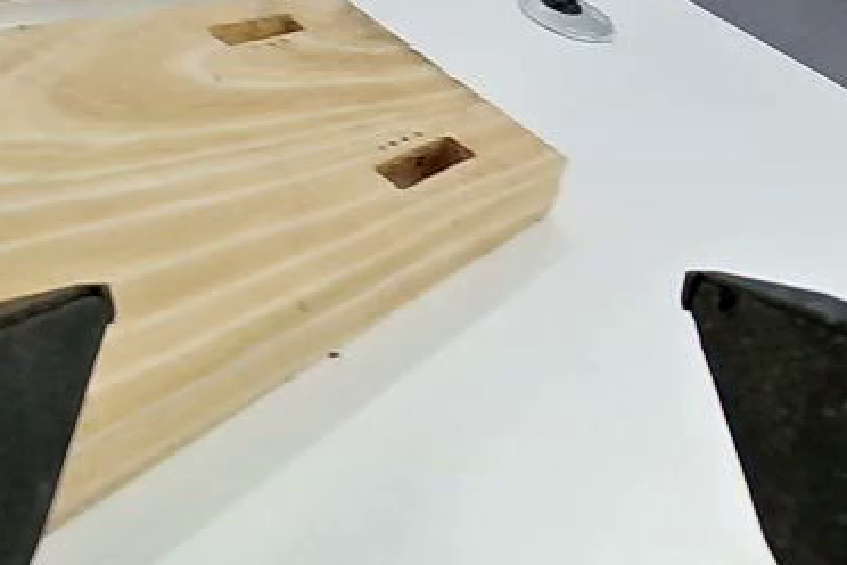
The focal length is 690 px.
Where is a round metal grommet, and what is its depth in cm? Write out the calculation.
Location: (570, 17)
Edges: (520, 3), (612, 29)
Apparent size = √((612 − 520)² + (29 − 3)²) = 96 px
Real size ≈ 5.6 cm
Distance = focal length × real size / apparent size = 690 × 5.6 / 96 = 40.2 cm
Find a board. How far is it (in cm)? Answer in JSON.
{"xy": [251, 162], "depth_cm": 19.9}
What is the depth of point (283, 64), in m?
0.241
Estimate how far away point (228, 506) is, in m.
0.157
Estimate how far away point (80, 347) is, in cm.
8.8
